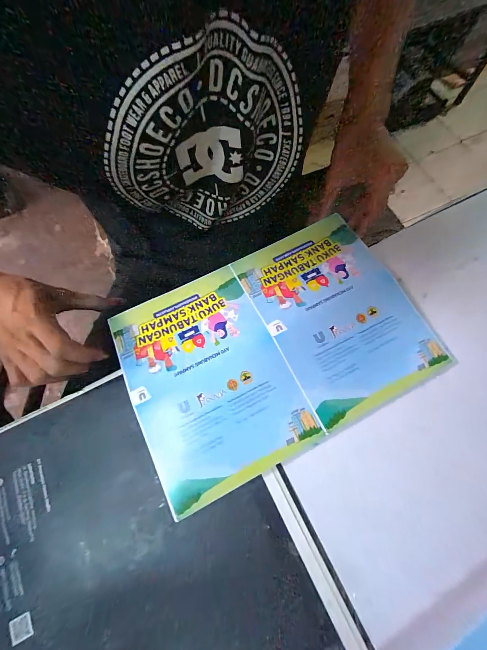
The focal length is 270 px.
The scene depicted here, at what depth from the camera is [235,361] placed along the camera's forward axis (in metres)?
0.273

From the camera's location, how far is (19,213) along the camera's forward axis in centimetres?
140.9

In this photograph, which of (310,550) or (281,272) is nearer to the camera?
(310,550)

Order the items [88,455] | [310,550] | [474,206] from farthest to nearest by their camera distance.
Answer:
[474,206]
[88,455]
[310,550]

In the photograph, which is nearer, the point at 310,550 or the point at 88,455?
the point at 310,550

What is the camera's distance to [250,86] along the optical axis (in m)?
0.213

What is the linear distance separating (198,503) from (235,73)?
0.350 m

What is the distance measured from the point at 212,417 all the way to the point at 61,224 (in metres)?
1.606

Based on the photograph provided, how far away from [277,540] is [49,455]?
22.5cm

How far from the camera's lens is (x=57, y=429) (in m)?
0.266

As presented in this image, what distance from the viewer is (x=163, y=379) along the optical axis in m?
0.270

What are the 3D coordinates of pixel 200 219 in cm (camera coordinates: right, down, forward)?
(-5.8, -14.2, 36.3)

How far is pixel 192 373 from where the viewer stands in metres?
0.270

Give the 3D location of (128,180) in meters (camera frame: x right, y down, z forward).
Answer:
(-0.113, -0.142, 0.267)

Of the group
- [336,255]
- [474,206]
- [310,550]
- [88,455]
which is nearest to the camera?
[310,550]

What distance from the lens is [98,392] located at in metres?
0.277

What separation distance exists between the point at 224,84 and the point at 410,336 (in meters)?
0.288

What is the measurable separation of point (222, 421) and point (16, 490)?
0.194m

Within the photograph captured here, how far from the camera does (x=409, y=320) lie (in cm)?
28.8

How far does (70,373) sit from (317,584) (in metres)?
0.286

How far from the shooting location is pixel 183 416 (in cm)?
25.9

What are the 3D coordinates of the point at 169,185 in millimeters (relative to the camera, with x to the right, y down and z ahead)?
(-80, -152, 294)

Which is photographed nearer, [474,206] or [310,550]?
[310,550]
